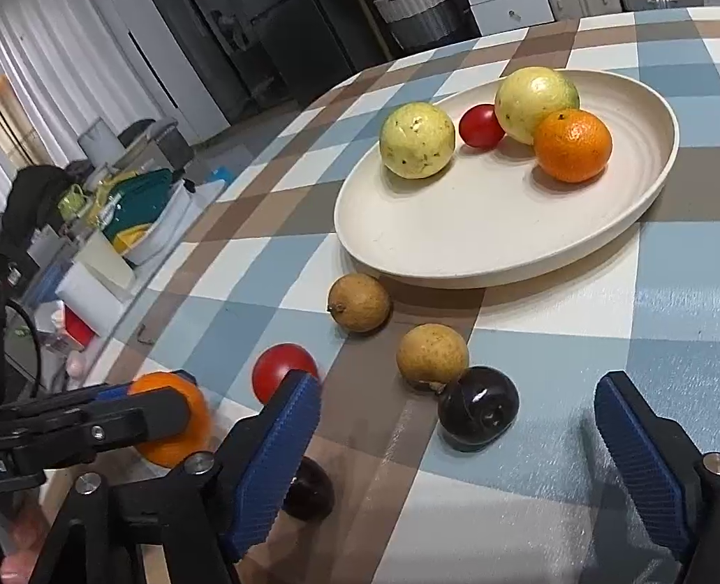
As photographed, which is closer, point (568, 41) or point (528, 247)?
point (528, 247)

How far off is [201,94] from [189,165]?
1.497 meters

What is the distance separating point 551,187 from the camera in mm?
205

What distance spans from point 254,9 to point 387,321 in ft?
8.088

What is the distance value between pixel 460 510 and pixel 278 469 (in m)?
0.070

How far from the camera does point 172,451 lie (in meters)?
0.162

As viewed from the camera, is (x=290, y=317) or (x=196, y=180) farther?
(x=196, y=180)

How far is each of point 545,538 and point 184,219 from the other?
891 millimetres

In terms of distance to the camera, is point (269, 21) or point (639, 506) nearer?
point (639, 506)

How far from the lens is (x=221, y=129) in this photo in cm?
313.0

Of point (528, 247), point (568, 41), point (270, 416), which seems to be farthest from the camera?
point (568, 41)

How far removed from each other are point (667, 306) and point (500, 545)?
0.107 m

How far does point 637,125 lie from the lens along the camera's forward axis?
0.194m

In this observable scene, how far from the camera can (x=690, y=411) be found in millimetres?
105

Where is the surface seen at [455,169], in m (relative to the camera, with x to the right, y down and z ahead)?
(0.059, -0.078, 0.261)

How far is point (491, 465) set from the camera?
0.134 meters

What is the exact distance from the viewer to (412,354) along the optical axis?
6.17 inches

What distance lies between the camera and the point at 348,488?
15.8 cm

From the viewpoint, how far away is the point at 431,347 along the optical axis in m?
0.153

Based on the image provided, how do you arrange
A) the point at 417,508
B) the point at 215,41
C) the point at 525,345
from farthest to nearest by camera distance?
the point at 215,41, the point at 525,345, the point at 417,508

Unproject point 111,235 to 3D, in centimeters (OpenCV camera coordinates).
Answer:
(-54.6, -10.9, 80.9)

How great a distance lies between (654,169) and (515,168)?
0.274 ft

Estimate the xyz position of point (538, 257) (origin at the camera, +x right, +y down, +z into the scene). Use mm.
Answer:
(65, -13, 147)
